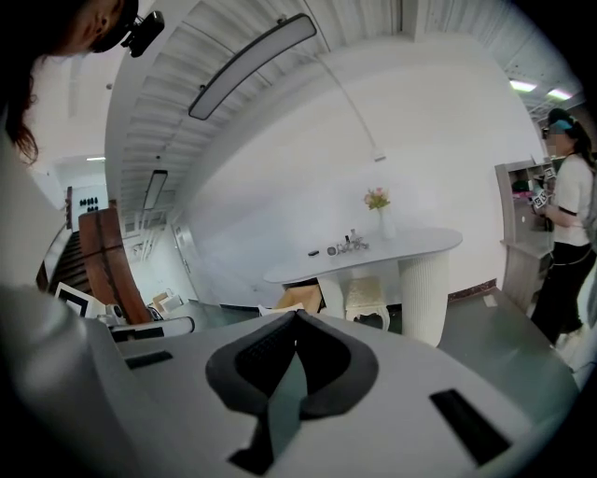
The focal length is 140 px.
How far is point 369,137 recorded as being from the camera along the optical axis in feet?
2.784

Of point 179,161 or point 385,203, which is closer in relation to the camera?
point 385,203

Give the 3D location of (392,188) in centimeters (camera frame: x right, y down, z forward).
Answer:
(69.6, -40.4, 88.1)

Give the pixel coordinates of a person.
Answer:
(568, 223)

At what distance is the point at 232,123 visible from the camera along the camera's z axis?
1.332 meters

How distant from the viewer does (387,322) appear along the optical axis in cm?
74.0

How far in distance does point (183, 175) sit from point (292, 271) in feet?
8.930

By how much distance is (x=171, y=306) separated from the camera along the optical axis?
3427 millimetres

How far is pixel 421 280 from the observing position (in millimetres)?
556

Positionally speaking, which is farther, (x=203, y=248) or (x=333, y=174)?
(x=203, y=248)

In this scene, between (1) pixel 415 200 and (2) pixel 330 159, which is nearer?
(1) pixel 415 200

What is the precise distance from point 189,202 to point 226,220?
1114mm

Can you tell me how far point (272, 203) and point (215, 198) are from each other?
987 mm

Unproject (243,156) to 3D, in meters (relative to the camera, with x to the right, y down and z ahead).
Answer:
(-0.591, -0.965, 1.368)

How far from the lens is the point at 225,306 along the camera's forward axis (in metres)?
2.319

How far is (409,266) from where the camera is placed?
0.589 meters

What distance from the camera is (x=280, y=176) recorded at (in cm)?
124.5

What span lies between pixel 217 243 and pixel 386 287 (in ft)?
7.020
